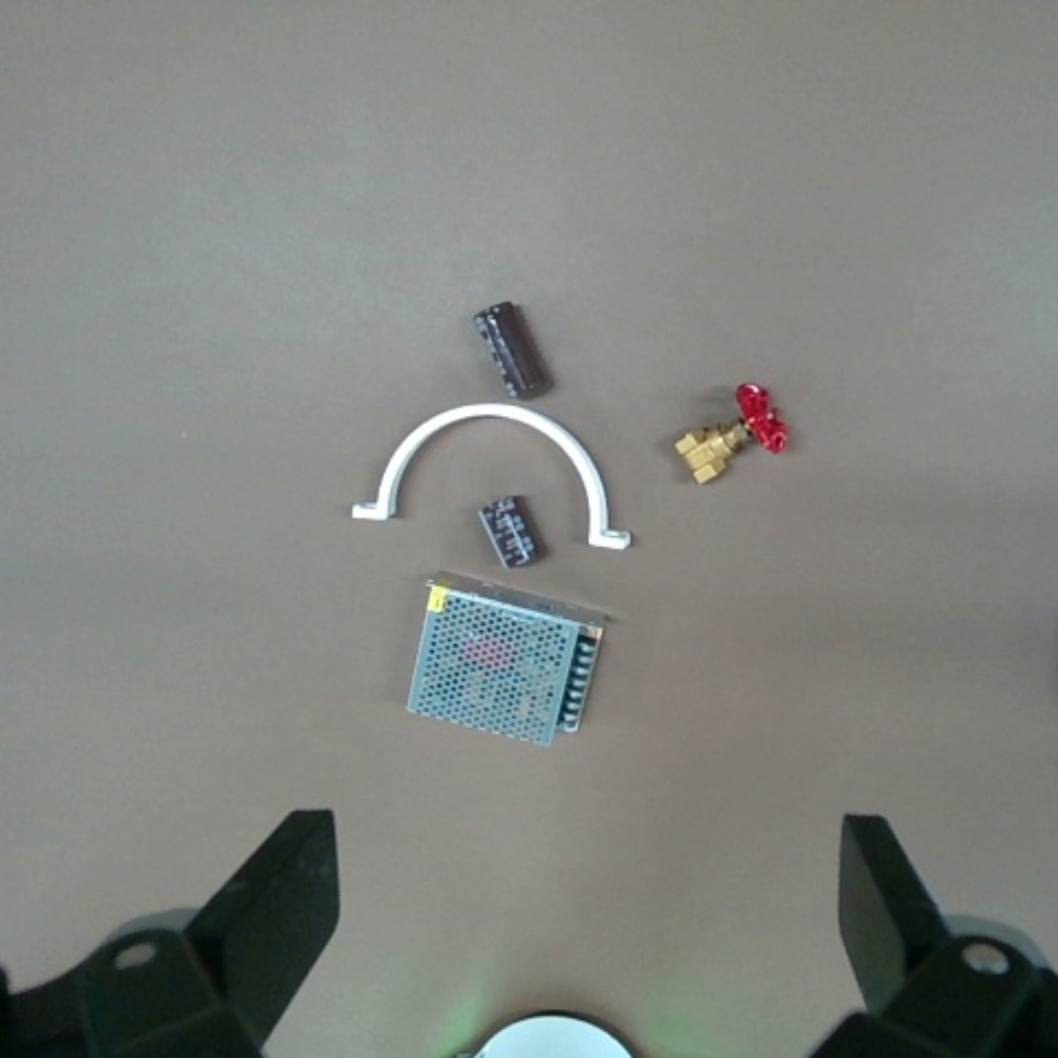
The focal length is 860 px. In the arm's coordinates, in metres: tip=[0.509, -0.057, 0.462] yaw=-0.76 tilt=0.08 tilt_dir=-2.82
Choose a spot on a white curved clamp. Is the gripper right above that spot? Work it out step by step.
White curved clamp: pixel (602, 538)
Going straight down, the gripper lands at: (653, 520)
Gap right in the picture ≈ -0.035 m
Gap up in the picture ≈ -0.010 m
Picture right, in the arm's axes = (cos(yaw), sin(yaw)) = (cos(-0.76), sin(-0.76)) = (0.725, -0.689)
Picture up, in the arm's axes = (-sin(yaw), cos(yaw)) = (0.689, 0.725)
Move = gap right × picture right + gap up × picture up = -0.035 × (0.725, -0.689) + (-0.010) × (0.689, 0.725) = (-0.032, 0.017) m
Target = tip + move = (0.509, -0.057) + (-0.032, 0.017) = (0.477, -0.040) m
Length of the move = √((-0.032)² + 0.017²) = 0.036 m
Lined up (within 0.02 m)? 0.036 ≥ 0.02, so no
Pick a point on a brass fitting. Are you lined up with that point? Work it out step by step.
Brass fitting: pixel (706, 446)
Going straight down, the gripper lands at: (653, 520)
Gap right in the picture ≈ 0.038 m
Gap up in the picture ≈ 0.054 m
Picture right, in the arm's axes = (cos(yaw), sin(yaw)) = (cos(-0.76), sin(-0.76)) = (0.725, -0.689)
Picture up, in the arm's axes = (-sin(yaw), cos(yaw)) = (0.689, 0.725)
Move = gap right × picture right + gap up × picture up = 0.038 × (0.725, -0.689) + 0.054 × (0.689, 0.725) = (0.065, 0.013) m
Target = tip + move = (0.509, -0.057) + (0.065, 0.013) = (0.574, -0.044) m
Length of the move = √(0.065² + 0.013²) = 0.066 m
Lined up (within 0.02 m)? 0.066 ≥ 0.02, so no
